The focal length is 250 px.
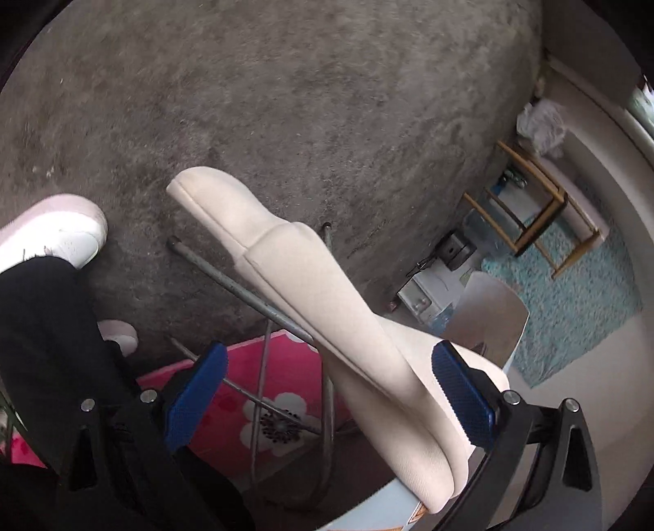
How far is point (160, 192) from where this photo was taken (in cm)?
24.0

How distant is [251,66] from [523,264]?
1.94 meters

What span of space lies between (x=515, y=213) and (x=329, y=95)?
1.62 metres

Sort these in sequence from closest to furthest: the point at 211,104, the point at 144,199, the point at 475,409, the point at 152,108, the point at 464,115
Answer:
the point at 475,409 → the point at 152,108 → the point at 211,104 → the point at 144,199 → the point at 464,115

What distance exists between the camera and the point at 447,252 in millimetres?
1513

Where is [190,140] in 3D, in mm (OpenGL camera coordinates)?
(-153, 150, -220)

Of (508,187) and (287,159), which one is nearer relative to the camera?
(287,159)

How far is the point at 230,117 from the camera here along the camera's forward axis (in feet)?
0.76

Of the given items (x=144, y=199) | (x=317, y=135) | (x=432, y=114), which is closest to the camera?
(x=144, y=199)

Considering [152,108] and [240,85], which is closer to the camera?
[152,108]

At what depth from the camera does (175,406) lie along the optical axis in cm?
6.1

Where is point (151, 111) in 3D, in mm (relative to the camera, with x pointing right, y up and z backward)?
(-175, 162, -163)

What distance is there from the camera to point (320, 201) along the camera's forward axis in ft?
1.49

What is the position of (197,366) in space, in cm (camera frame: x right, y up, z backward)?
(-5.1, -3.6, -8.5)

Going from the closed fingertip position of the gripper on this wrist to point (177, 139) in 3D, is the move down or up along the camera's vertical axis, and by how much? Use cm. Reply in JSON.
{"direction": "up", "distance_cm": 18.2}

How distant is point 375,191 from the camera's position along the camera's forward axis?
1.778 feet

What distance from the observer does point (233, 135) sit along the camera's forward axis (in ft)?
0.83

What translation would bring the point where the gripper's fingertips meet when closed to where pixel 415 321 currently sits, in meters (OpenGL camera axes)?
(0.804, -0.394, -2.040)

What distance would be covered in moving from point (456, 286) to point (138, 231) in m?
2.07

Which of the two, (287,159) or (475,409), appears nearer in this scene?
(475,409)

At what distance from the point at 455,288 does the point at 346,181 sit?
69.12 inches

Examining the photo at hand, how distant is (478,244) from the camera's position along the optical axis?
1496 mm

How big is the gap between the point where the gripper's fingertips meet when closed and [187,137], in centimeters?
25.6

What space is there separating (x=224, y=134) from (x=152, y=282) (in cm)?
24.5

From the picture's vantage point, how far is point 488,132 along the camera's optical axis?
25.66 inches

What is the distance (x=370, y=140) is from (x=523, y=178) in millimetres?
1472

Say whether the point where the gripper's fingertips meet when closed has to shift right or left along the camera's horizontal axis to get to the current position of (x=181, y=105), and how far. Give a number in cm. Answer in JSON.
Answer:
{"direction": "left", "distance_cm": 14.9}
